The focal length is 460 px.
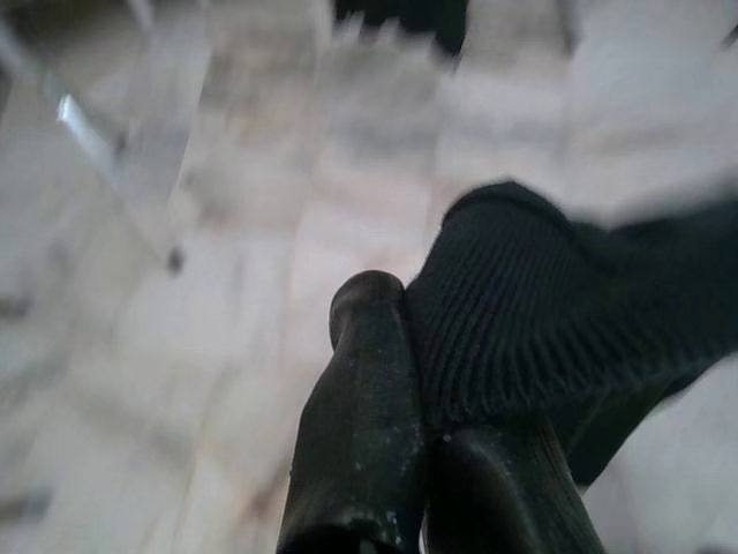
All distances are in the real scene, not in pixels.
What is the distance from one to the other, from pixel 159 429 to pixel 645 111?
3.766 ft

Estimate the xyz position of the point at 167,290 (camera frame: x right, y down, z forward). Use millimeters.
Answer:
(-384, 18, 890)

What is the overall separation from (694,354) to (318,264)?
81.7 centimetres

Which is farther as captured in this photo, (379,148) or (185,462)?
(379,148)

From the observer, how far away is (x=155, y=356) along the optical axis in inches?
32.96

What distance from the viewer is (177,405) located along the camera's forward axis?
0.797m

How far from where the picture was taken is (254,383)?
31.43 inches

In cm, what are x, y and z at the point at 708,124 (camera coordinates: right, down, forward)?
(70.2, -32.4, 95.4)

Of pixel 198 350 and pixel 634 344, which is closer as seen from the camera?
pixel 634 344

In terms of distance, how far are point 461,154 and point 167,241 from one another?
619 millimetres

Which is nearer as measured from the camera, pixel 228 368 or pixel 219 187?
pixel 228 368

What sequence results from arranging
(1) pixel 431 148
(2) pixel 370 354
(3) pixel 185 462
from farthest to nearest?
(1) pixel 431 148
(3) pixel 185 462
(2) pixel 370 354

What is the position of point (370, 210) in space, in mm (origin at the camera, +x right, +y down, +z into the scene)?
(4, -140, 934)

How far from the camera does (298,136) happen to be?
1059mm

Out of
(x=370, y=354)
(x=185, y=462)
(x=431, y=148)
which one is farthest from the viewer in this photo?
(x=431, y=148)

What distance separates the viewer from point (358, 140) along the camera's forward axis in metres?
1.035

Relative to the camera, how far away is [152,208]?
0.990m

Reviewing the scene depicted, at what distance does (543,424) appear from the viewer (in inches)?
2.61

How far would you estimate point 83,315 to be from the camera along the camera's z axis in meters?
0.882

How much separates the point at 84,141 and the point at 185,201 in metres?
0.221

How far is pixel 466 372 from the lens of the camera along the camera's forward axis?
0.213ft

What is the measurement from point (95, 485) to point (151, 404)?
0.493 feet

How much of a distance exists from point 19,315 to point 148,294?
256 mm
